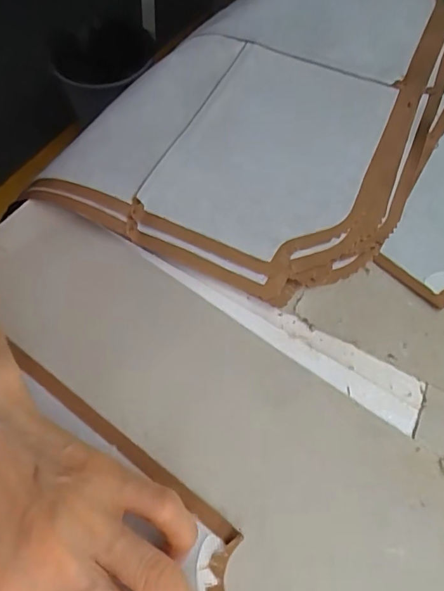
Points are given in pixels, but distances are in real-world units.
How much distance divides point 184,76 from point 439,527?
1.169 feet

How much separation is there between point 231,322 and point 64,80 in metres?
1.150

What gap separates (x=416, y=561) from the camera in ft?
0.760

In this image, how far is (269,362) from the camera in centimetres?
27.3

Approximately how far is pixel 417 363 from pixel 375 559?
0.353 feet

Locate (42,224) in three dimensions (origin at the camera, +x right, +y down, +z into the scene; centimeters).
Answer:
(-11.6, -4.6, 30.2)

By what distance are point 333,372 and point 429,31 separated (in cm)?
34.6

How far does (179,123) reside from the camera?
34.7 centimetres

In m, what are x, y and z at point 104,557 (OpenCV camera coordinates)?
(-0.045, 0.100, 0.184)

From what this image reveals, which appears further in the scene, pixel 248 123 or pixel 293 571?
pixel 248 123

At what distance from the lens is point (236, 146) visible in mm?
337

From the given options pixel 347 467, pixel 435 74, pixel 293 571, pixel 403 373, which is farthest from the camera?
pixel 435 74

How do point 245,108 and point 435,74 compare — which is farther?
point 435,74

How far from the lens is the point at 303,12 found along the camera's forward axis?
1.377 feet

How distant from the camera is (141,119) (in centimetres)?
35.8

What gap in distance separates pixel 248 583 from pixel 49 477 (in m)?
0.103

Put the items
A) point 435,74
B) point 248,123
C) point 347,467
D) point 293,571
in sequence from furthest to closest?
point 435,74 > point 248,123 > point 347,467 > point 293,571

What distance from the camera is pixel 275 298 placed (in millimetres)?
292

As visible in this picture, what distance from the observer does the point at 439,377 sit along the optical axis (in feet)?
0.916

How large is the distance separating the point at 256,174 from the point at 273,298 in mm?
94

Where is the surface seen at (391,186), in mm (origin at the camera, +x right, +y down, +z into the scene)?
(120, -78, 341)

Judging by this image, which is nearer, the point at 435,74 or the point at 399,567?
the point at 399,567

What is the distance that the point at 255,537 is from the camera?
22.8cm
